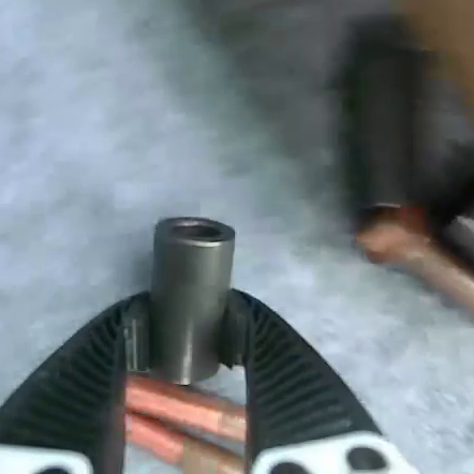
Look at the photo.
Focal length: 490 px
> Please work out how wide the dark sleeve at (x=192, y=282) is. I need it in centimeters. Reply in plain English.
A grasp on the dark sleeve at (x=192, y=282) requires a jaw opening of about 1.8 cm.
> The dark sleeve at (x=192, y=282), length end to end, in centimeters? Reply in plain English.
End to end, the dark sleeve at (x=192, y=282) spans about 3.9 cm.
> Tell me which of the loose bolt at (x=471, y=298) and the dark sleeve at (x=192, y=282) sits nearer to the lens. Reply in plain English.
For the loose bolt at (x=471, y=298) versus the dark sleeve at (x=192, y=282), closer to the camera is the dark sleeve.
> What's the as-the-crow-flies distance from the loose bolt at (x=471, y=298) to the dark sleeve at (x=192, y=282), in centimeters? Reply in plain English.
The distance separating the loose bolt at (x=471, y=298) and the dark sleeve at (x=192, y=282) is roughly 7.7 cm.
